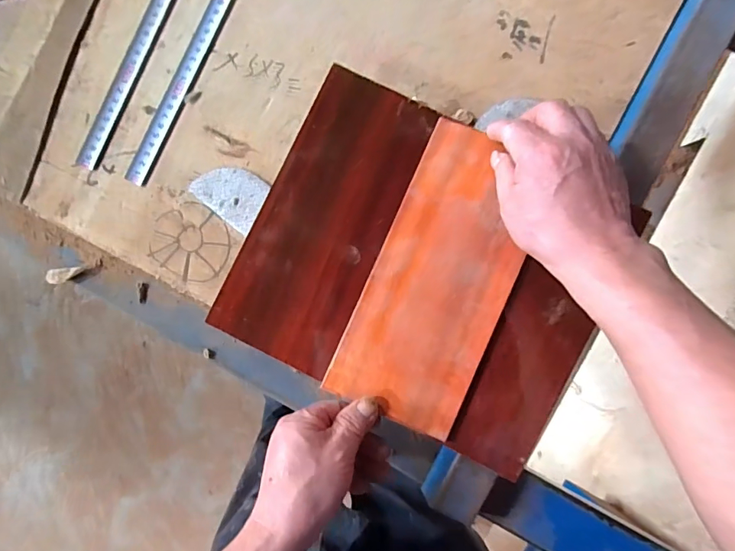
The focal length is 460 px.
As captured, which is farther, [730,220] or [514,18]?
[730,220]

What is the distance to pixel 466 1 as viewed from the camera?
1.482ft

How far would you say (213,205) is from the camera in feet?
1.372

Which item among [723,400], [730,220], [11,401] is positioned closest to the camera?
[723,400]

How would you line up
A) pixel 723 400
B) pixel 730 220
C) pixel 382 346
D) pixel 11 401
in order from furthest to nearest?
1. pixel 11 401
2. pixel 730 220
3. pixel 382 346
4. pixel 723 400

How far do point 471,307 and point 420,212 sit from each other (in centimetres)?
9.0

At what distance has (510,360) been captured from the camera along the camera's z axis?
0.404 metres

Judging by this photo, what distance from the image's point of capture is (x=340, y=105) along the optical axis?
0.402 metres

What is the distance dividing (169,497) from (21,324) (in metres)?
0.639

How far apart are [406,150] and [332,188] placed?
0.230 ft

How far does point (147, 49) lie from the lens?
430 millimetres

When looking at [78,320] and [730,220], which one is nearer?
[730,220]

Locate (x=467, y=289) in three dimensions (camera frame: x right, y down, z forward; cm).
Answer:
(8.1, 1.2, 39.2)

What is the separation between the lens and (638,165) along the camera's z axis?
431mm

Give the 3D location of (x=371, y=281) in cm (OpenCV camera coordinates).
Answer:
(0.2, 0.6, 39.0)

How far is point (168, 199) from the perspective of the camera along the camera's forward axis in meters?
0.423

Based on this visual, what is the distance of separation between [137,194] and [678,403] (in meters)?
0.447

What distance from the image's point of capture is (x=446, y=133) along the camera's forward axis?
399 millimetres

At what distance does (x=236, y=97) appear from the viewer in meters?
0.432

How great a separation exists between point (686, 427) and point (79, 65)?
56.2 centimetres

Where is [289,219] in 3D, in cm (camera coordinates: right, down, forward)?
(-6.8, -4.8, 39.6)

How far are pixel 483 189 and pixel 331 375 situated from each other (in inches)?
7.86
